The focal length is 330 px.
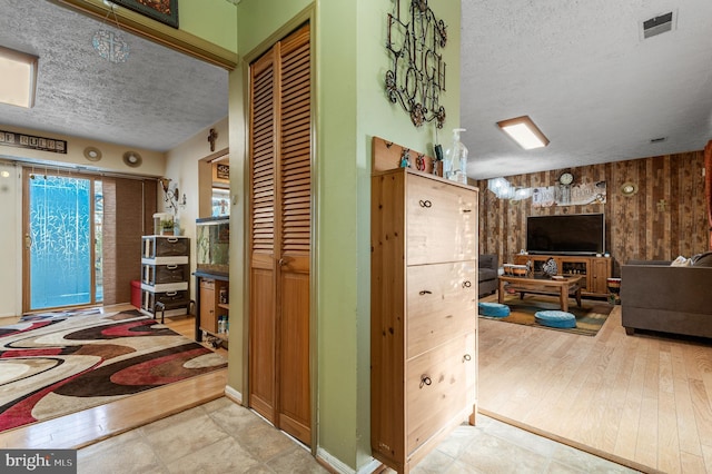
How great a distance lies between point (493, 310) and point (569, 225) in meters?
3.40

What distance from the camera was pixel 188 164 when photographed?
480 cm

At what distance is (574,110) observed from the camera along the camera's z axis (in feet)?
12.2

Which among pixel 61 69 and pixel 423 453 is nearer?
pixel 423 453

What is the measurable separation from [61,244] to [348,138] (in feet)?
18.8

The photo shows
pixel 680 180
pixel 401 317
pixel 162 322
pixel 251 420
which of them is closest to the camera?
pixel 401 317

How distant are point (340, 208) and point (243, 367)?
1313 mm

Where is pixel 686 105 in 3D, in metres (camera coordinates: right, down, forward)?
(3.62, -1.44, 3.56)

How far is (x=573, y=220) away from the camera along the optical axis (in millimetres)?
6488

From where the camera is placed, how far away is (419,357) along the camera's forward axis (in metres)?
1.43

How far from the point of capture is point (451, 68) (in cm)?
203

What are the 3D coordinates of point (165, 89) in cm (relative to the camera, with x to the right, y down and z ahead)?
(-191, -148, 327)

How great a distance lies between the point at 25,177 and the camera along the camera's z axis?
468cm

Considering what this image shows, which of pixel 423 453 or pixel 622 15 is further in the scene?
pixel 622 15

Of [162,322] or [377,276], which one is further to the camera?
[162,322]

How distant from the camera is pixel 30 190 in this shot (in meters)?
4.74

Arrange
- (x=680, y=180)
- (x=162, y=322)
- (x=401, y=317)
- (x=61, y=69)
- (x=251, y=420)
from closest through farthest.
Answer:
(x=401, y=317) < (x=251, y=420) < (x=61, y=69) < (x=162, y=322) < (x=680, y=180)

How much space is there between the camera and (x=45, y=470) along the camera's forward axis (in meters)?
1.52

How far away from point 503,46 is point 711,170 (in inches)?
171

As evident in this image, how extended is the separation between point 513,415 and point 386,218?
151 cm

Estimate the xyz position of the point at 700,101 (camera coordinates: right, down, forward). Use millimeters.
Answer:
(3674, -1442, 3480)

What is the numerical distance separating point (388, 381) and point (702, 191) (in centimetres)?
702

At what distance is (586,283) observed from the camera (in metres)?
6.10
